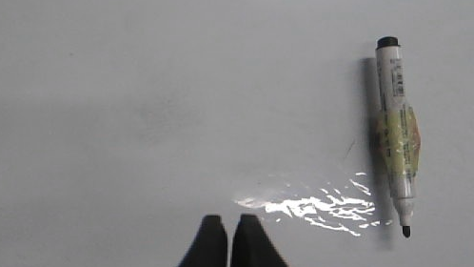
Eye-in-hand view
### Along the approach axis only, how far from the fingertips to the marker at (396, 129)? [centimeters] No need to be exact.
18 cm

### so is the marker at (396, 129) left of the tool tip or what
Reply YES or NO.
NO

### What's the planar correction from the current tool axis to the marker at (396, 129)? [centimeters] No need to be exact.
11 cm right / 4 cm down

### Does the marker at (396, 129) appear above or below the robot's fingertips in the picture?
above

